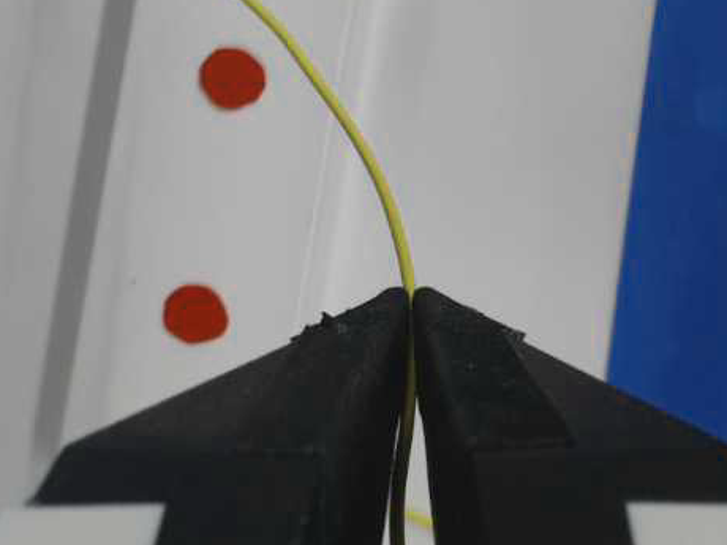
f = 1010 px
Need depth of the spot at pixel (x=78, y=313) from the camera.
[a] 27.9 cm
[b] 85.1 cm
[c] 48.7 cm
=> a
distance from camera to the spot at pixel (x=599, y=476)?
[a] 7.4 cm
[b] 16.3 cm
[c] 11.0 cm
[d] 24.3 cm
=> a
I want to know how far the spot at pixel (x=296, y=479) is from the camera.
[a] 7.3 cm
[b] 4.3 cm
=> a
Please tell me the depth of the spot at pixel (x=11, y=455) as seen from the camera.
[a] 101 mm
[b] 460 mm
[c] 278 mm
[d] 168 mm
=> c
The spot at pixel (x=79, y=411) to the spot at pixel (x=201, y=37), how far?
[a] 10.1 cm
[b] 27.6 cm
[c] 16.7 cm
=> a
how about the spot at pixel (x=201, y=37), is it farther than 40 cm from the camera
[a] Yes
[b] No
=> b
